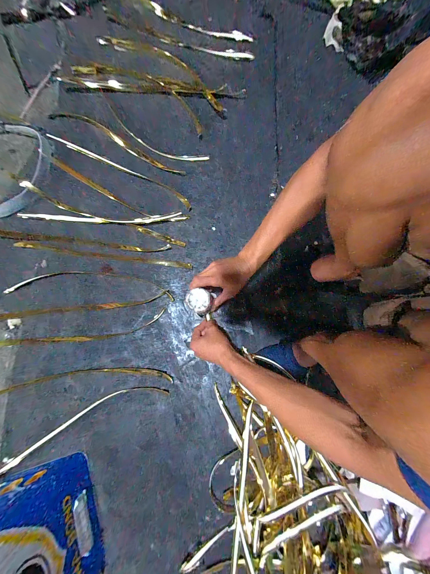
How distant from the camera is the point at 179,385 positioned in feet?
1.60

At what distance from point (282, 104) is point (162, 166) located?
0.45m

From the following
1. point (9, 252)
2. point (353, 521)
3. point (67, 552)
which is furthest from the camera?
point (9, 252)

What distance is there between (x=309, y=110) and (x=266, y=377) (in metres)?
0.83

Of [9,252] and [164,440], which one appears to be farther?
[9,252]

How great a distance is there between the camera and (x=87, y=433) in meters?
0.47

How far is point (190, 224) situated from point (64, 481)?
656mm

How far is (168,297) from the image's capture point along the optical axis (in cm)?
54.2

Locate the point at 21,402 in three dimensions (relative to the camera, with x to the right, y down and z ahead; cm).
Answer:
(-46.1, 27.5, 46.9)

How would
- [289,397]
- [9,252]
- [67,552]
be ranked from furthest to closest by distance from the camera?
1. [9,252]
2. [67,552]
3. [289,397]

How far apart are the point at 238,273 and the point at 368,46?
0.77m

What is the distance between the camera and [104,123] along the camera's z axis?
59.3 cm

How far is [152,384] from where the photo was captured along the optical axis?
492 millimetres

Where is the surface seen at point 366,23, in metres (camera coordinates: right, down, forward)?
(0.424, -0.736, 0.549)

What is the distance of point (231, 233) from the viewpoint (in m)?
0.58

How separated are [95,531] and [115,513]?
0.127 feet

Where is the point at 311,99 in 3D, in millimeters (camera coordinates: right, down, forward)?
(312, -606, 637)

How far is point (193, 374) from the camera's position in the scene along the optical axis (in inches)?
19.54

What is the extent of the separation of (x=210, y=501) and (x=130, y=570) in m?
0.21

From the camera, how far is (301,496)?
0.39 metres

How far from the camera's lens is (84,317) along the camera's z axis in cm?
51.6

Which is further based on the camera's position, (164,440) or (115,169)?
(115,169)

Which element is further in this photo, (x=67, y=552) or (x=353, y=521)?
(x=353, y=521)
